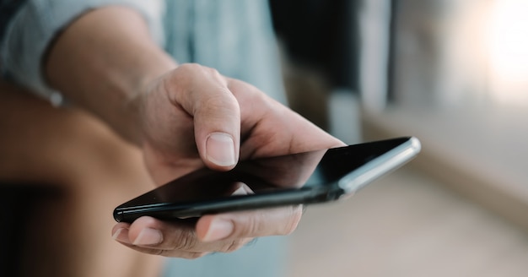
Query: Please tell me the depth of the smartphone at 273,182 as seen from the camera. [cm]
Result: About 41.5 cm.
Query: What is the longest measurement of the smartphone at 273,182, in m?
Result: About 0.138 m.
